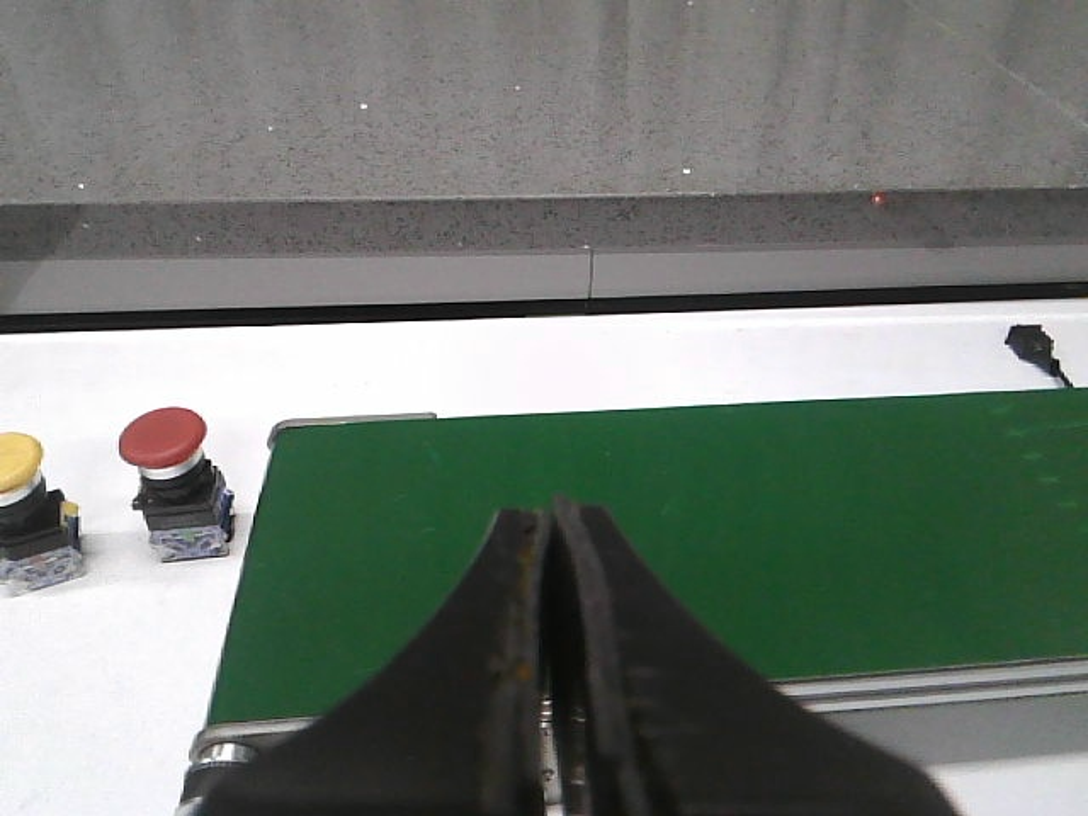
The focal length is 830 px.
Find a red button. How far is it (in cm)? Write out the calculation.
Position in the image: (160, 437)
Endpoints: (119, 438), (203, 438)
Size in the image = 203 - 119 = 84 px
True size: about 3.7 cm
Distance from the camera = focal length * true size / size in the image = 830 * 3.7 / 84 = 36.6 cm
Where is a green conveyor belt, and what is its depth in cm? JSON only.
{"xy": [847, 536], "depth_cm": 35.1}
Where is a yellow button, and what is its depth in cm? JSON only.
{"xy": [21, 451], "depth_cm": 38.1}
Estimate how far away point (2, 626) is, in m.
0.40
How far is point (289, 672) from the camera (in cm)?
30.1
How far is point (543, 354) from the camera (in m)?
0.56
